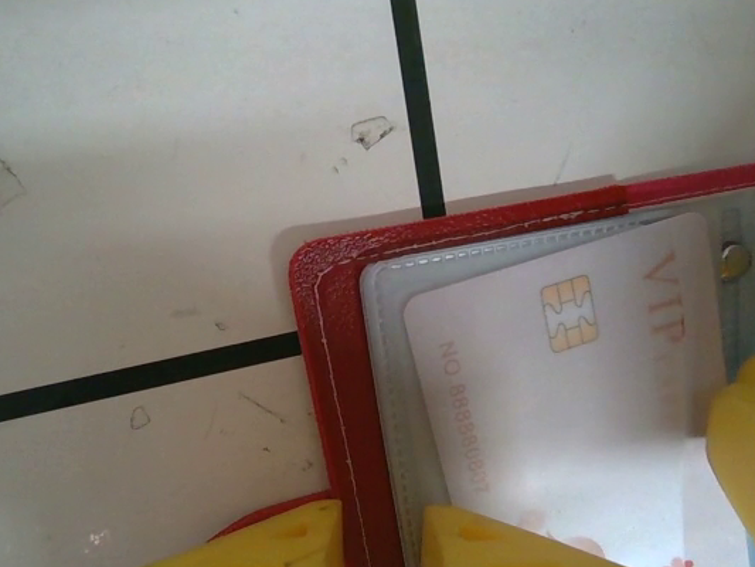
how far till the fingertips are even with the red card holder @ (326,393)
6 mm.
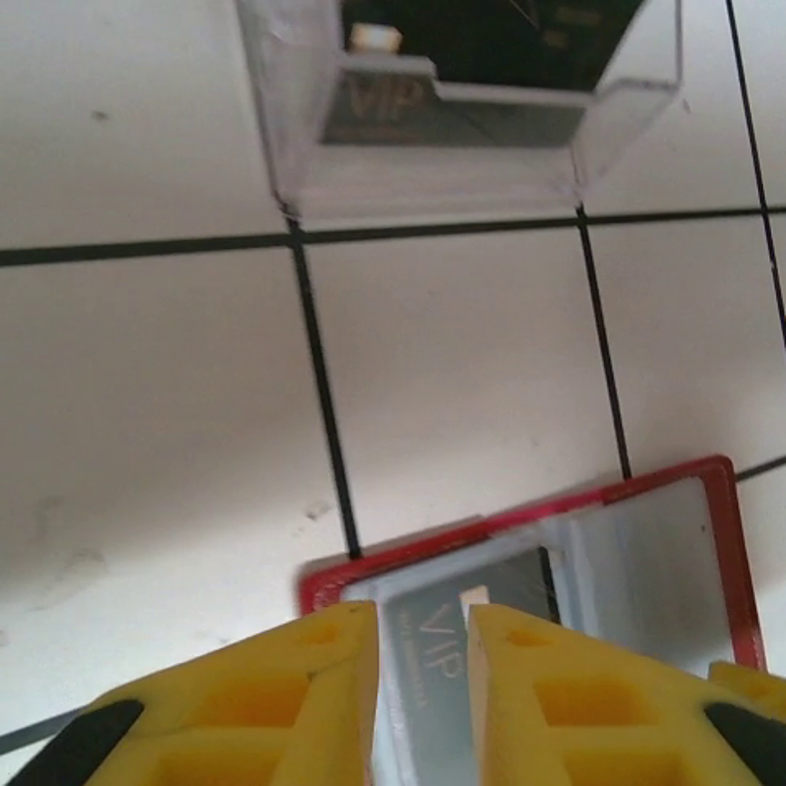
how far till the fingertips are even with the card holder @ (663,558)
98 mm.
